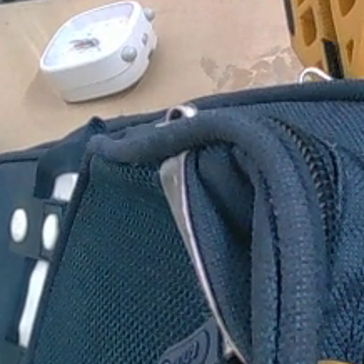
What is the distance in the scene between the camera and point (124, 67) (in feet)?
1.835

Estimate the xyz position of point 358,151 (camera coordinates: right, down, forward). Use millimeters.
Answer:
(29, -5, 104)

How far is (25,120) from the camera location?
60.1 centimetres

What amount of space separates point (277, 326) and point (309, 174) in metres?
0.025

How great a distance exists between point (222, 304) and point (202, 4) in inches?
23.16

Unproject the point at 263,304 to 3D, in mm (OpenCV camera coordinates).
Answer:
(10, 15, 77)

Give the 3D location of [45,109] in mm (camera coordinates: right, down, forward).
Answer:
(-120, -66, 604)

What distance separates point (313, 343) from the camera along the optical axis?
74 mm

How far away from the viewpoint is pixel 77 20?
2.029 feet

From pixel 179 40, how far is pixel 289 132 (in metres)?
0.534

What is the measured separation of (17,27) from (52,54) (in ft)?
0.532

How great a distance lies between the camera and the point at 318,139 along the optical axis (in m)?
0.099

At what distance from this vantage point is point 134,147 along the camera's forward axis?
0.397 ft

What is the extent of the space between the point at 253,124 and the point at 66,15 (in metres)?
0.658

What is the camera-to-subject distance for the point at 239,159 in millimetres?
97

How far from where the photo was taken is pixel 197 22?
0.629 m

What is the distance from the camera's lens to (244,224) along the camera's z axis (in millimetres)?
99
